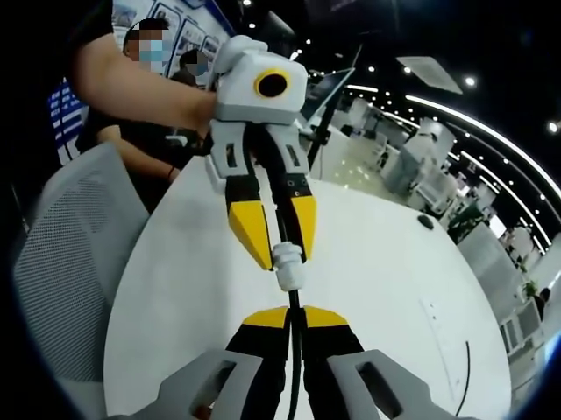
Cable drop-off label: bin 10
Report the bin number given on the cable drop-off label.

The cable should go in bin 10.

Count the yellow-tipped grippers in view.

Two grippers.

How far away does pixel (171, 207) sit from the point where this was shot?

approximately 31.2 cm

Depth estimate for the spot at (287, 263), please.

approximately 11.4 cm

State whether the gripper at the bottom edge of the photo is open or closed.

The gripper is closed, with its fingertips together around a thin dark cable.

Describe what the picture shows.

Two grippers with yellow fingertips hold a thin dark cable with a white fitting over a white table, in a large office-like room with people nearby.

What's the camera depth reading for pixel (383, 334)?

approximately 23.8 cm

Which has the lower depth value, pixel (295, 298) or pixel (353, 110)?

pixel (295, 298)

